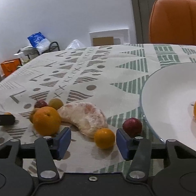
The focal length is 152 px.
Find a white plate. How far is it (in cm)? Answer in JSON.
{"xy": [176, 82], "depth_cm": 22.2}
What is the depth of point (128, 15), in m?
1.453
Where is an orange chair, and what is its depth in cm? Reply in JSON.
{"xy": [192, 23], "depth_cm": 56.0}
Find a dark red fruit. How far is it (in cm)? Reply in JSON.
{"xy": [132, 126], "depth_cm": 17.5}
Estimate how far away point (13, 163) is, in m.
0.060
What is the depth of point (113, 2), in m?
1.421
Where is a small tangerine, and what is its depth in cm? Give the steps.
Location: (104, 138)
Edge pixels: (104, 128), (104, 150)
Apparent span = 150 - 128 = 22 px
Actual span ≈ 2.7 cm
Depth = focal length × actual span / apparent span = 152 × 2.7 / 22 = 18.7 cm
